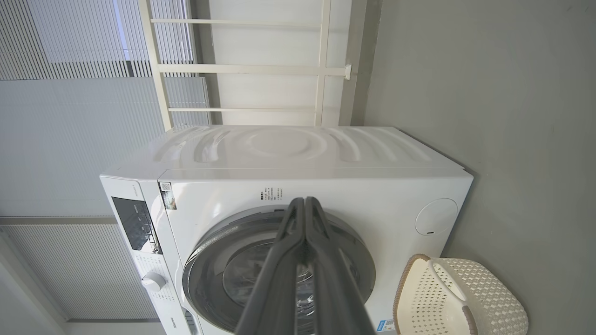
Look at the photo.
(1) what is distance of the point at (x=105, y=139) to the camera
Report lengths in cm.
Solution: About 117.8 cm
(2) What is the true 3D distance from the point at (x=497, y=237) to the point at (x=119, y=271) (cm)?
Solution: About 203.9 cm
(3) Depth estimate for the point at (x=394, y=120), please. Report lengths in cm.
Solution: About 88.6 cm
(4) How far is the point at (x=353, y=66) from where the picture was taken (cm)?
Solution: About 111.0 cm
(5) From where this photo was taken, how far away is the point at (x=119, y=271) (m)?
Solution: About 1.528 m
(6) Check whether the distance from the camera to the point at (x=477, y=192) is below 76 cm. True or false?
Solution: True
